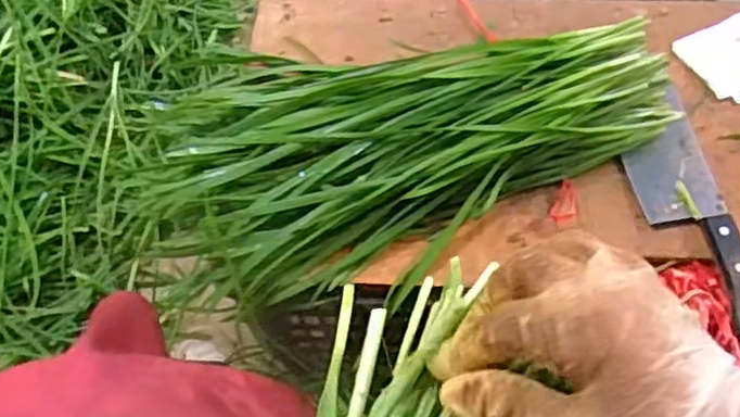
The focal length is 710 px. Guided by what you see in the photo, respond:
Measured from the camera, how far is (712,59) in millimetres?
658

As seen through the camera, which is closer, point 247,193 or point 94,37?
point 247,193

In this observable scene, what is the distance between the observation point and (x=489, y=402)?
0.933 ft

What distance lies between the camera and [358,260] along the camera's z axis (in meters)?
0.58

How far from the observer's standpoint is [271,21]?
27.84 inches

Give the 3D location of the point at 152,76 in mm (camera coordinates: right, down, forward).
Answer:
(-297, -181, 992)

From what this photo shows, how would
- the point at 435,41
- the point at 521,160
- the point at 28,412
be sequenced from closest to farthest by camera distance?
the point at 28,412, the point at 521,160, the point at 435,41

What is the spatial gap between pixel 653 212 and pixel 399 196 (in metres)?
0.21

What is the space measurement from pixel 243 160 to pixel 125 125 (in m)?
0.41

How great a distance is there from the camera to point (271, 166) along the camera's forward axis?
1.931 feet

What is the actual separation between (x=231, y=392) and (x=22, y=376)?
0.406 ft

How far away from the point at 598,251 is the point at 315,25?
0.47 meters

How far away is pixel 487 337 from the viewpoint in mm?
286

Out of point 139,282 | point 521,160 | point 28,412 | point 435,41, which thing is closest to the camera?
point 28,412

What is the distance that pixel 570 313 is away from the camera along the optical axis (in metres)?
0.27

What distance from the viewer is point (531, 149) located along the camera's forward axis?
57.4 centimetres

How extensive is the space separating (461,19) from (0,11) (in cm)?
61.8

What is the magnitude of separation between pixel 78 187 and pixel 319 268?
0.46 meters

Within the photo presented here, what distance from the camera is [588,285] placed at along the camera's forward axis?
27.8 centimetres

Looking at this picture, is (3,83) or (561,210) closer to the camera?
(561,210)

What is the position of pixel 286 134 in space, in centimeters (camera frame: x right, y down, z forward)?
(-6.9, -6.3, 60.5)

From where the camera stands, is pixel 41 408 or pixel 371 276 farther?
pixel 371 276

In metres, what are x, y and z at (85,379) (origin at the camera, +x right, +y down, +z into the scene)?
(-0.149, 0.089, 0.387)
